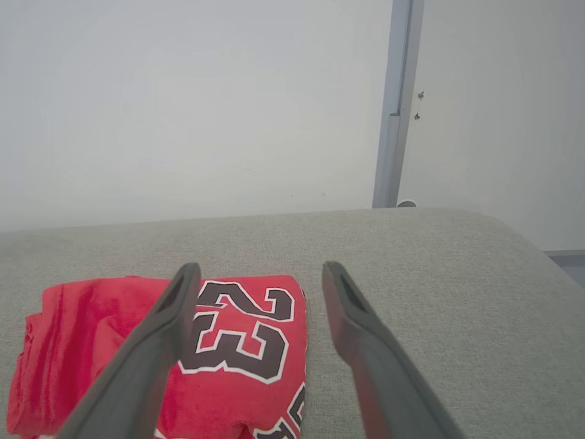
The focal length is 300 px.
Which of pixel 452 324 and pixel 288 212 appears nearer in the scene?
pixel 452 324

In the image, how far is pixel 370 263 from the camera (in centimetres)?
35.3

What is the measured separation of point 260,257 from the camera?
1.181ft

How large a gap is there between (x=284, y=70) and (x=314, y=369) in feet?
1.605

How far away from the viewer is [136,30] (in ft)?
1.575

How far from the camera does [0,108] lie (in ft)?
1.686

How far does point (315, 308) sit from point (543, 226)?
2.409 feet

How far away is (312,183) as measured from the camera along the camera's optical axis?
65.2 cm

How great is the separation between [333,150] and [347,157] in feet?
0.104

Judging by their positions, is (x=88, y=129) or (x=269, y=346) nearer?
(x=269, y=346)

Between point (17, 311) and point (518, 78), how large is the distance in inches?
33.51

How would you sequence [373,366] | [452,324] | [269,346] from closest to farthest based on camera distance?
[373,366], [269,346], [452,324]

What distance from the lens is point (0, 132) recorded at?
21.13 inches

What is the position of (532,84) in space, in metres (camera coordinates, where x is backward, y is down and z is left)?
(-0.592, -0.250, -0.442)

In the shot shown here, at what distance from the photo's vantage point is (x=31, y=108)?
521 mm

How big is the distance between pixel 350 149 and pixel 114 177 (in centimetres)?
50.1

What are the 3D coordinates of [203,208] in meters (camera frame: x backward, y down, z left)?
(-0.660, -0.025, 0.200)

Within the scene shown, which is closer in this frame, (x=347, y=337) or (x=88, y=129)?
(x=347, y=337)

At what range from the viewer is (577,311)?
29.3 cm

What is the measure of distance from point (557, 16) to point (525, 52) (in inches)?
2.80

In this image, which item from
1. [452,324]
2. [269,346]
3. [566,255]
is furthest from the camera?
[566,255]

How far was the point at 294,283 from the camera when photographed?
270 millimetres

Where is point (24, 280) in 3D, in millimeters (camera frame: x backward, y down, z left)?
(-332, 77, 334)
